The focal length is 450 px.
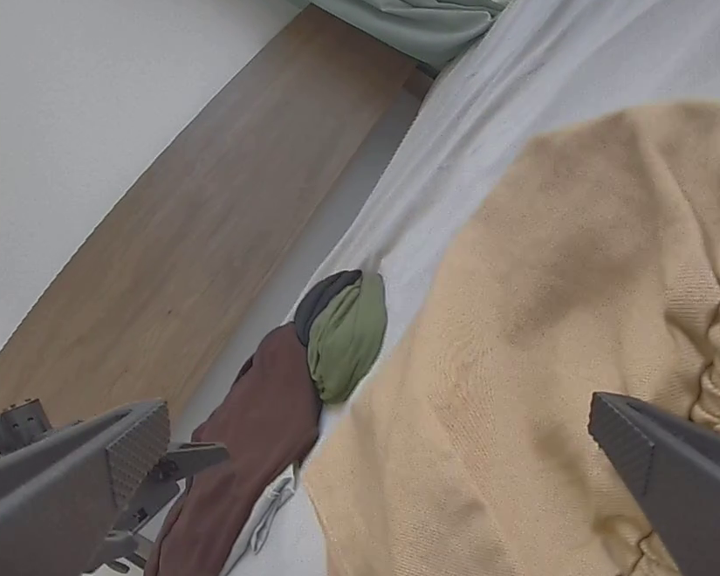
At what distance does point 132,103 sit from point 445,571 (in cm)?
121.9

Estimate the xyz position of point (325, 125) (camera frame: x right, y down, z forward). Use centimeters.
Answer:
(-9.5, -42.5, 114.1)

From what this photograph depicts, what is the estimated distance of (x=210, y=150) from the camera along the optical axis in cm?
104.6

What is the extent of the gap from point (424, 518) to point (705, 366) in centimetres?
11.0

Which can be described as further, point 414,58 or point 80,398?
point 414,58

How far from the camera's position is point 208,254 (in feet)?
3.292

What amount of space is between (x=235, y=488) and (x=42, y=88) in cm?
113.0

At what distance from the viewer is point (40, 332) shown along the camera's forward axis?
87.6 centimetres

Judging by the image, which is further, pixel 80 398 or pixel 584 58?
pixel 80 398

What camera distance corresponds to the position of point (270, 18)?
3.883 ft

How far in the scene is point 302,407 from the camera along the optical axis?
0.460 metres

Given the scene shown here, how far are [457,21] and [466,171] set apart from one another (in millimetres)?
789

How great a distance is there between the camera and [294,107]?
44.28 inches

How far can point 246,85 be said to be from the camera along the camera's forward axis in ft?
3.614

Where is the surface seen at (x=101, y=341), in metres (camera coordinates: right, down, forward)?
(-0.546, 0.133, 0.907)

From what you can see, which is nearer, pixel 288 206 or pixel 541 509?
pixel 541 509

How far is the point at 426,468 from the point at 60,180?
3.693 ft

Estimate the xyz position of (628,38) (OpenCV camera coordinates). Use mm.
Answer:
(199, -173, 264)

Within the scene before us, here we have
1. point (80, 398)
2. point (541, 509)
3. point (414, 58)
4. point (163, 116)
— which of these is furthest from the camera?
point (414, 58)

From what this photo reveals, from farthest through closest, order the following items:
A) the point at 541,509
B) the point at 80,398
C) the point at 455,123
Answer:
the point at 80,398, the point at 455,123, the point at 541,509

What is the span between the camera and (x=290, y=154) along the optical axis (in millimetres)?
1101

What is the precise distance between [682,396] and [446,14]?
1.155 metres

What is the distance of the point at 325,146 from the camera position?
1.132 metres
